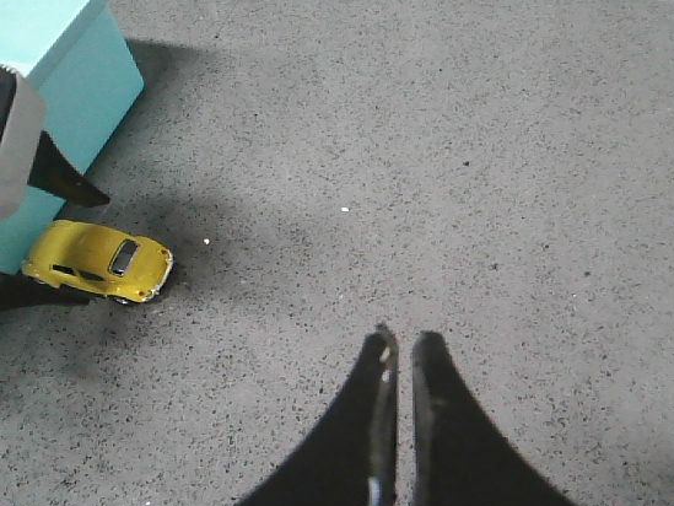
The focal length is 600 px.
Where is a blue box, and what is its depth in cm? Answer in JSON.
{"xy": [61, 38], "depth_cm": 43.6}
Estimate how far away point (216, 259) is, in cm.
43.6
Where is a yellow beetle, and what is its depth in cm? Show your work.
Position in the image: (104, 262)
Edges: (33, 245), (165, 277)
Span in pixels = √((165 − 33)² + (277 − 245)²) = 136 px
Physical span ≈ 9.7 cm
Distance = focal length × physical span ÷ span in pixels = 600 × 9.7 ÷ 136 = 42.8 cm
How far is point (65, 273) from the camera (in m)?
0.412
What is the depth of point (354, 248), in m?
0.428
